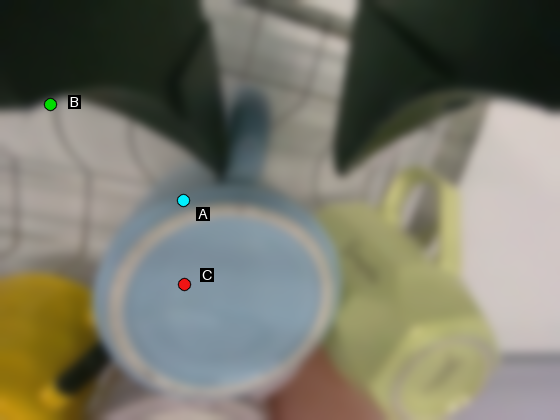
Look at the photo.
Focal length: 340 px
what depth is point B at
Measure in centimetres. 21.8 cm
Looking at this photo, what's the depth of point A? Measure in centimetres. 12.3 cm
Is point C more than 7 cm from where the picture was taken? Yes
